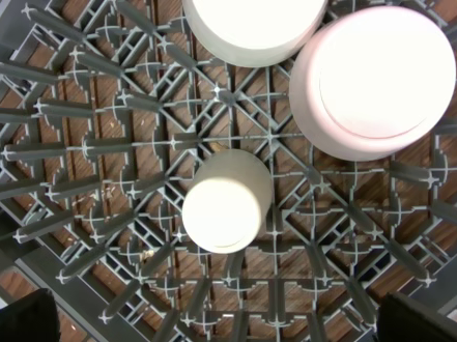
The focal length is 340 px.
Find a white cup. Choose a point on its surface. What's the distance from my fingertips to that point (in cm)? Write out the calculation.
Where the fingertips would meet: pixel (216, 308), depth ≈ 9.5 cm
White cup: pixel (375, 70), depth ≈ 22.4 cm
Ahead = object depth - fingertip depth = 22.4 - 9.5 = 12.9 cm
Right of the fingertips ≈ 10.7 cm
Down from the fingertips ≈ -11.1 cm
Total distance = √(ahead² + right² + down²) = √(12.9² + 10.7² + (-11.1)²) = 20.1 cm
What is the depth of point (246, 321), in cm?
35.3
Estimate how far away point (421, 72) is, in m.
0.221
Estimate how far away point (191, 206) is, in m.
0.239
